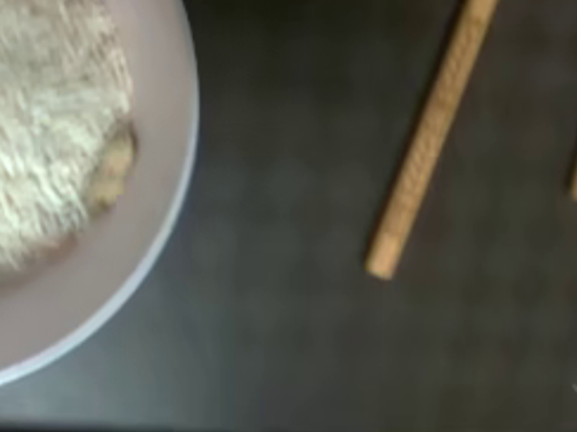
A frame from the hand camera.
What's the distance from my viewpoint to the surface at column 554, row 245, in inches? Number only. 9.5
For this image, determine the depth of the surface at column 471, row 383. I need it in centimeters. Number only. 24.5
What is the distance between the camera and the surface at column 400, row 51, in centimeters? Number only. 21.3
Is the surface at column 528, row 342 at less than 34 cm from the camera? yes
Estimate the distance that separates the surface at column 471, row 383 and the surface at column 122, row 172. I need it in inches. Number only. 5.1
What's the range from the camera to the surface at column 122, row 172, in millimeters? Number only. 176
